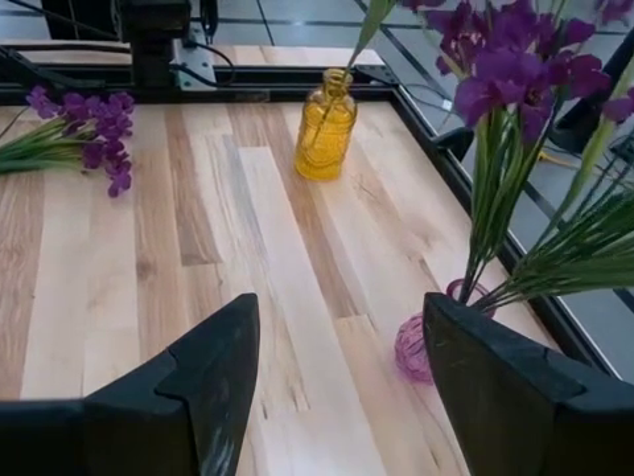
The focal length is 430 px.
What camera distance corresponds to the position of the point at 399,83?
73.6 cm

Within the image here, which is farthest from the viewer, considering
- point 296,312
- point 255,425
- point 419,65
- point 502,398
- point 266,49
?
point 419,65

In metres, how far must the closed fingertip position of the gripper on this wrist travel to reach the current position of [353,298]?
0.333

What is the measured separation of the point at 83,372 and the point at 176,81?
432 mm

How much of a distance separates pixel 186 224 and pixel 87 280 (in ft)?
0.377

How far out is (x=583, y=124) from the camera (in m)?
2.447

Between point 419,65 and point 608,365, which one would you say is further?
point 419,65

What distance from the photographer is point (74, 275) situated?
0.392 meters

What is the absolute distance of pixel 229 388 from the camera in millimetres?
78

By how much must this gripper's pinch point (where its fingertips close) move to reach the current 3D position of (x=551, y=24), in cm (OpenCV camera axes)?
(10.0, -11.6, 8.8)

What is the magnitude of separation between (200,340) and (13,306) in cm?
37.7

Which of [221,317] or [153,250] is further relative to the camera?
[153,250]

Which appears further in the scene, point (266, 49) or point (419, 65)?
point (419, 65)

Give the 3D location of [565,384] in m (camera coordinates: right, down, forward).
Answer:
(0.036, 0.021, 0.063)

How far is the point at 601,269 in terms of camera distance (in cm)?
22.6

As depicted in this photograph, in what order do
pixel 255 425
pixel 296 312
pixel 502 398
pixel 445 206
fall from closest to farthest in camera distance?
pixel 502 398, pixel 255 425, pixel 296 312, pixel 445 206

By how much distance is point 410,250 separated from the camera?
1.635 ft

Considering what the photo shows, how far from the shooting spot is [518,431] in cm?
6.8

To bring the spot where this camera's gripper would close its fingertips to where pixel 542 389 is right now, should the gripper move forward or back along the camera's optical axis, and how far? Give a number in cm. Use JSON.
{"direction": "back", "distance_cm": 4.7}

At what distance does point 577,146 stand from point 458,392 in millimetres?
2802

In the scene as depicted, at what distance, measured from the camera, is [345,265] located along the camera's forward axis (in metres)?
0.466

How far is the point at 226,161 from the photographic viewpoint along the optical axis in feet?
1.779

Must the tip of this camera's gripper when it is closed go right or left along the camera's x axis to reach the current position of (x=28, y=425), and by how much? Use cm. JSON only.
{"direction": "left", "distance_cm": 3.0}

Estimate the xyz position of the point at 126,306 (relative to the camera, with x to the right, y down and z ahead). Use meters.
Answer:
(-0.174, 0.062, 0.382)

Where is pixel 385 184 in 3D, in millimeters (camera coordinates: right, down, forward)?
(89, -71, 570)

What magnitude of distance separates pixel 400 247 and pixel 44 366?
36.8 centimetres

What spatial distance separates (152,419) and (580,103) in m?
2.934
